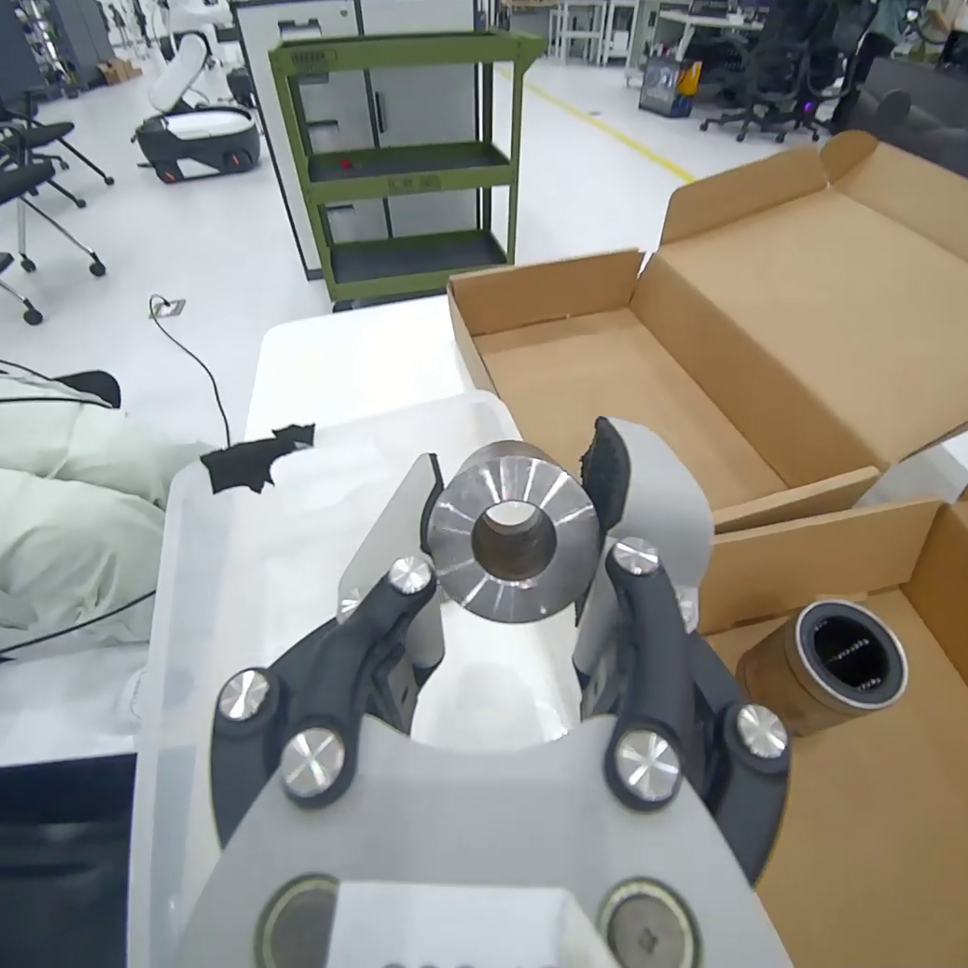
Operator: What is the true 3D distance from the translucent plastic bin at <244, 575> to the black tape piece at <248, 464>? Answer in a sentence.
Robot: Taking depth into account, the translucent plastic bin at <244, 575> and the black tape piece at <248, 464> are 0.096 m apart.
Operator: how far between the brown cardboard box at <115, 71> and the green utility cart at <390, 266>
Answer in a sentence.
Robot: The actual distance between the brown cardboard box at <115, 71> and the green utility cart at <390, 266> is close to 5.964 m.
